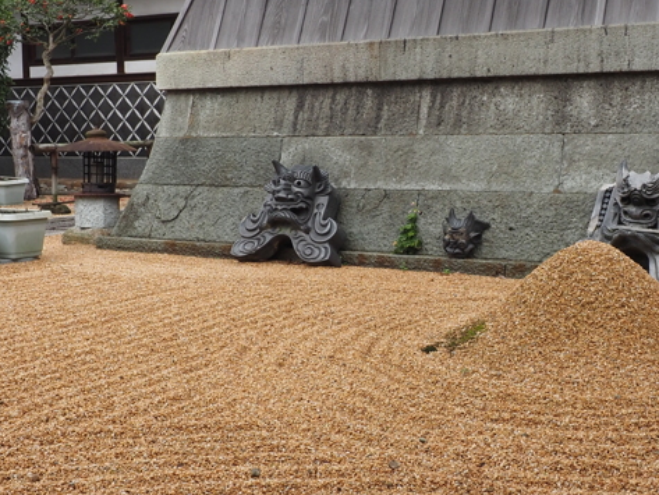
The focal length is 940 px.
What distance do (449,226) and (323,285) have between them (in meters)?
1.16

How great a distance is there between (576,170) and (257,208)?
2.74m

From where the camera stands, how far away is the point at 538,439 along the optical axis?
135 inches

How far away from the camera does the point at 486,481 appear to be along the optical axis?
3.09 metres

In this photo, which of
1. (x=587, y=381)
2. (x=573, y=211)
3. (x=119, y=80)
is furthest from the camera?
(x=119, y=80)

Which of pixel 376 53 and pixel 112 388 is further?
pixel 376 53

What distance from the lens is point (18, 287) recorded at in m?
6.56

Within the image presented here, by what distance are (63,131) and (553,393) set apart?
42.2ft

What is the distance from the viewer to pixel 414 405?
3835mm

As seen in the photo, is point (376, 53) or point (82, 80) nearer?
point (376, 53)

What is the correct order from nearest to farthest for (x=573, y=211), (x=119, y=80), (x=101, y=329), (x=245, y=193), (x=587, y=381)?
(x=587, y=381) < (x=101, y=329) < (x=573, y=211) < (x=245, y=193) < (x=119, y=80)

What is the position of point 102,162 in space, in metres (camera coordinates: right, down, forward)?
(-2.38, -0.89, 9.91)

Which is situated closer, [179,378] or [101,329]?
[179,378]

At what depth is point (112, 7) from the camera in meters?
13.2

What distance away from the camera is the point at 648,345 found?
168 inches

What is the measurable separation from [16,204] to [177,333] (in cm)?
685

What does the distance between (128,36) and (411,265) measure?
914 centimetres

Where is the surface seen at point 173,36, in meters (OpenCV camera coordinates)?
(-1.50, -2.03, 9.06)

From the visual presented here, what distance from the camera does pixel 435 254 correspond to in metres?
7.21

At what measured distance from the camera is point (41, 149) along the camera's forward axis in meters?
13.3

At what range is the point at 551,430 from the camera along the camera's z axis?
11.6 feet

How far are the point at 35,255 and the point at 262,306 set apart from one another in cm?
299

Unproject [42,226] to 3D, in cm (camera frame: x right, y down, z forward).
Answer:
(-238, -18, 789)
